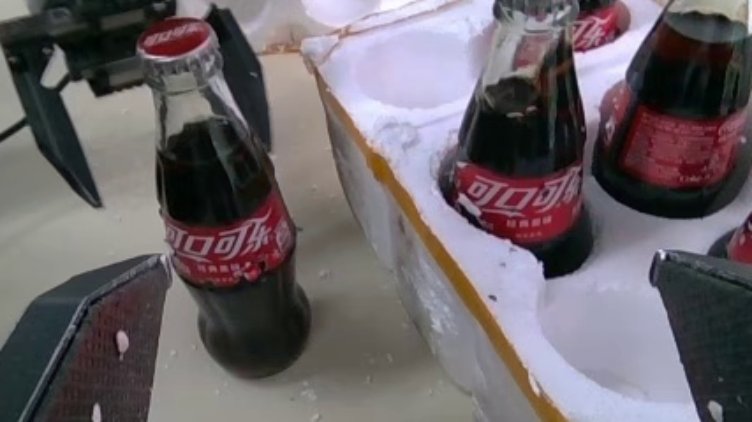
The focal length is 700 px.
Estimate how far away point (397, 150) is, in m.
0.294
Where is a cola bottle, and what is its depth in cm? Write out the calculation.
Pixel: (229, 227)
Edge pixels: (161, 211), (275, 183)
Span in pixels = sqrt((275 - 161)**2 + (211 - 183)**2) = 117 px
Real span ~ 4.7 cm
Distance from the camera = focal length * real span / span in pixels = 700 * 4.7 / 117 = 28.1 cm
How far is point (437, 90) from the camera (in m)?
0.367
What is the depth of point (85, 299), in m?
0.078
